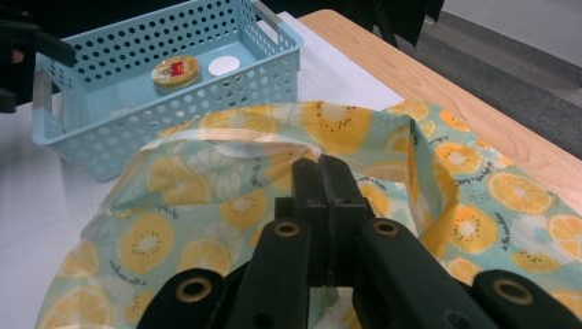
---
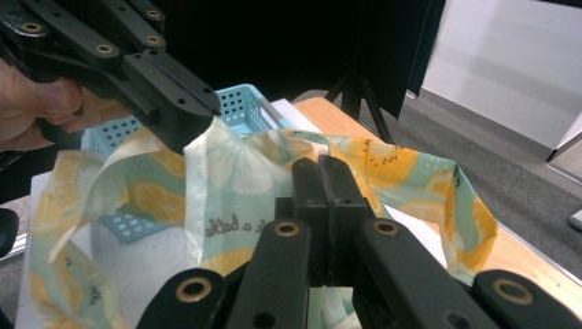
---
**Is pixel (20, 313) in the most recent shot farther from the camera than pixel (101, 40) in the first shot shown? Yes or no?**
No.

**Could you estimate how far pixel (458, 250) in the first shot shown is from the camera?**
0.26 m.

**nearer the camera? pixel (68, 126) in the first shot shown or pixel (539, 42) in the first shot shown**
Pixel (68, 126) in the first shot shown.

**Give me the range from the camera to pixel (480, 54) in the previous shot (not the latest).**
1.47 m.

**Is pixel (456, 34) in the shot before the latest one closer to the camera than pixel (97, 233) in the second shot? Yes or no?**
No.

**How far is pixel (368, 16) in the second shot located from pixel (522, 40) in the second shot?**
0.68 m.

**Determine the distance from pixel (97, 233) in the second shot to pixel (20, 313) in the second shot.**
0.11 m.

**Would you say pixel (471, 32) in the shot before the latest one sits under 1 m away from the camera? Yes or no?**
No.

